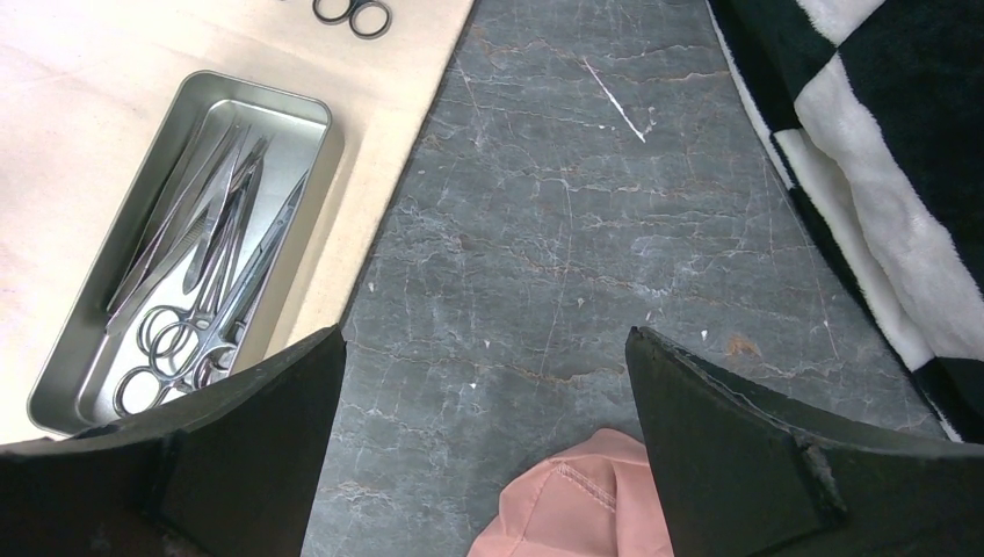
Prompt: Along the line the hand is pointing, how far ahead of the fingertips does the tray at [70, 403] lie, in cm? Use a full sentence.
Response: To be level with the tray at [70, 403], the gripper must still advance 3.3 cm.

Prompt: Give the distance from the end effector fingertips to the cloth at [579, 507]. Answer in cm. Tell me briefly.
Response: Distance from the fingertips to the cloth at [579, 507]: 15.0 cm.

Prompt: Tell me whether the tray at [70, 403] is left or right of the end effector. Use a full sentence.
Response: Relative to my fingers, the tray at [70, 403] is on my left.

